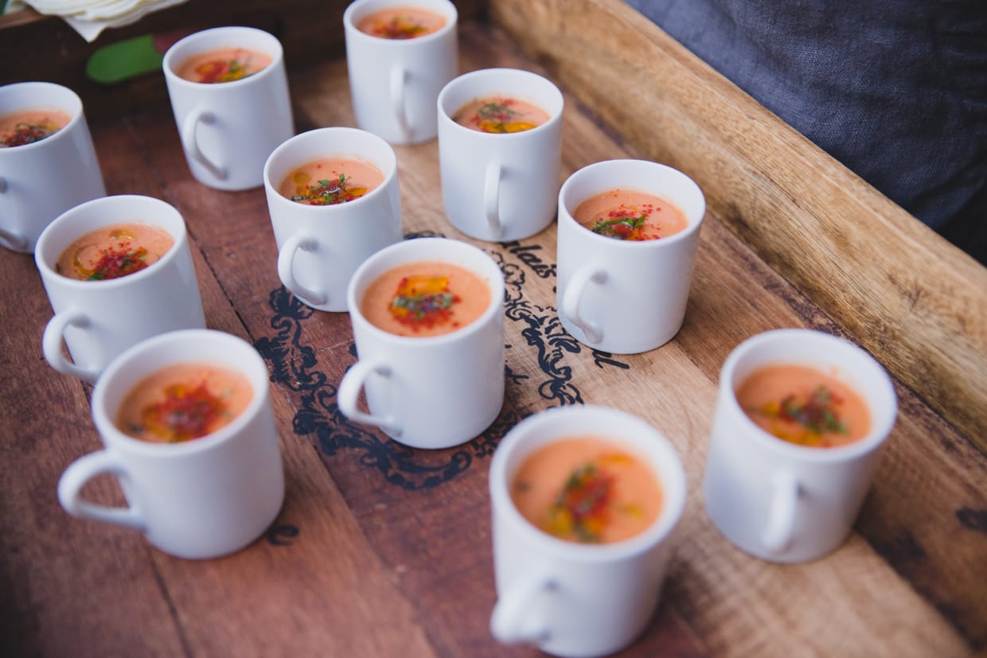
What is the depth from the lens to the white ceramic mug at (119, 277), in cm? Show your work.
Edges: (94, 199), (93, 384)
Actual size across the view ~ 7.7 cm
Apparent size = sqrt((94 - 93)**2 + (384 - 199)**2) = 185 px
Focal length ~ 1200 px
Depth = focal length * actual size / apparent size = 1200 * 7.7 / 185 = 49.9 cm
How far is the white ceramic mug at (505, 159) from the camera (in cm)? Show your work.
Edges: (500, 68), (500, 242)
Actual size across the view ~ 8.4 cm
Apparent size = 242 - 68 = 174 px
Depth = focal length * actual size / apparent size = 1200 * 8.4 / 174 = 57.9 cm
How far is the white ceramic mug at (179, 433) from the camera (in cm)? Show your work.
Edges: (179, 330), (179, 557)
Actual size across the view ~ 8.4 cm
Apparent size = 557 - 330 = 227 px
Depth = focal length * actual size / apparent size = 1200 * 8.4 / 227 = 44.4 cm
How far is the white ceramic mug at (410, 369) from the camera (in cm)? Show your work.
Edges: (421, 237), (419, 448)
Actual size across the view ~ 8.4 cm
Apparent size = sqrt((421 - 419)**2 + (448 - 237)**2) = 211 px
Depth = focal length * actual size / apparent size = 1200 * 8.4 / 211 = 47.8 cm
